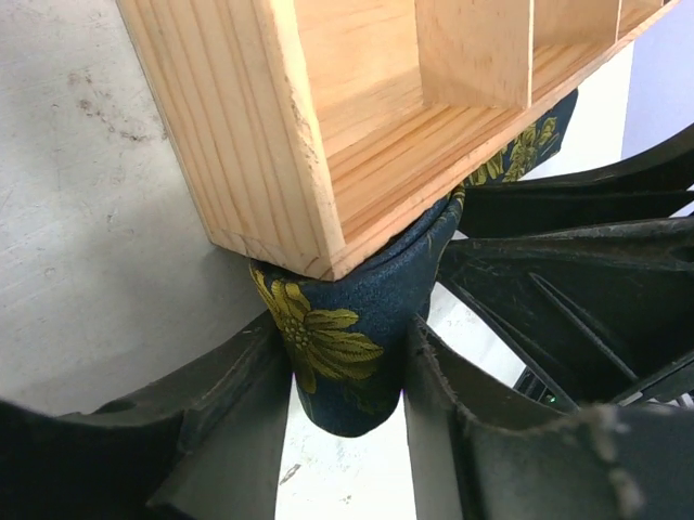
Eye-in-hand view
the pale wooden compartment tray near column 249, row 142 camera range ... 10 cm.
true distance the spot at pixel column 282, row 143 to the pale wooden compartment tray near column 249, row 142 ... 1 cm.
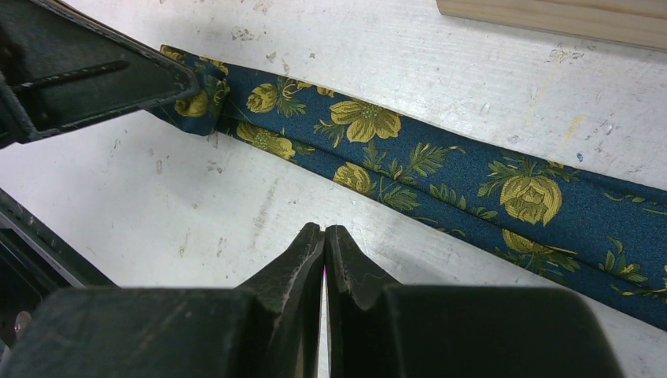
the spot at pixel column 236, row 174 camera range ... 24 cm.
true distance the spot at pixel column 20, row 295 to the spot at pixel column 226, row 159 ... 28 cm.
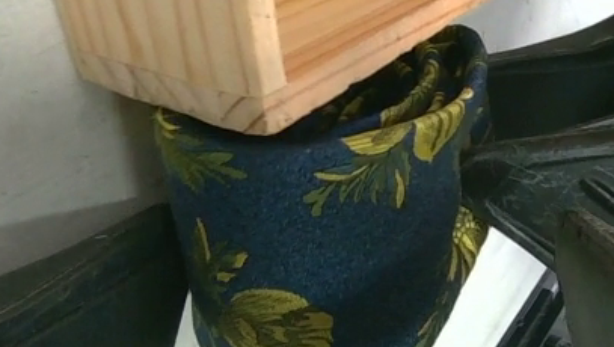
the spot at pixel column 477, row 189 camera range ... 16 cm.
true distance the spot at pixel column 477, row 189 to the spot at pixel column 287, row 133 ... 6 cm.
